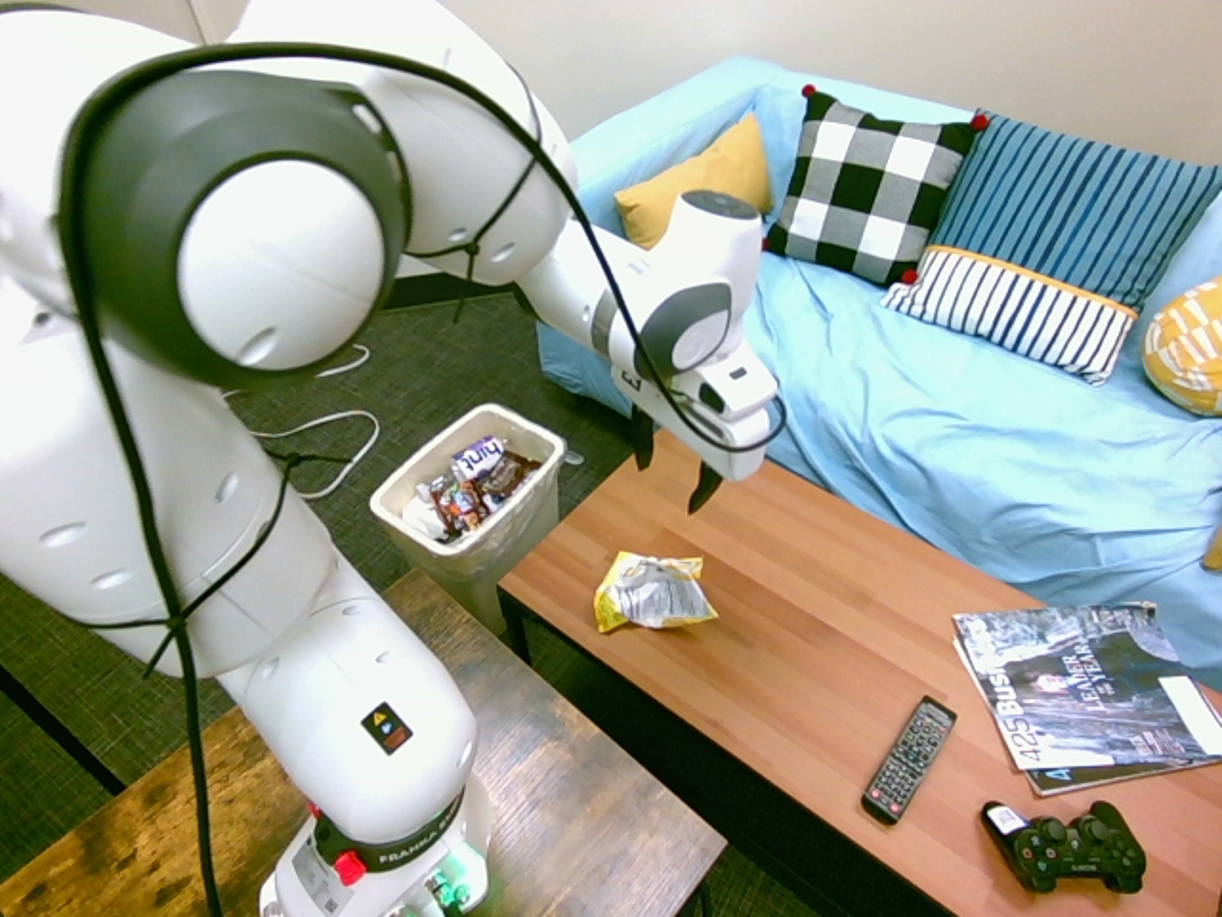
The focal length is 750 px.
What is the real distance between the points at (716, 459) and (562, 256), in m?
0.26
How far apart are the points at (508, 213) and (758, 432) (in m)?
0.40
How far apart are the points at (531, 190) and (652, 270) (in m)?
0.22
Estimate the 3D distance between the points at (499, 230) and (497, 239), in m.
0.006
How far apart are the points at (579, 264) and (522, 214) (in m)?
0.23
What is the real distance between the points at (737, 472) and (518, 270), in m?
0.37
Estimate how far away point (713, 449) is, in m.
0.75
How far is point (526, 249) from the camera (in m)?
0.41
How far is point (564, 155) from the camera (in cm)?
40.6
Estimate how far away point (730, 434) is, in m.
0.71
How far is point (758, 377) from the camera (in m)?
0.70
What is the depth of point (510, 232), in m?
0.39
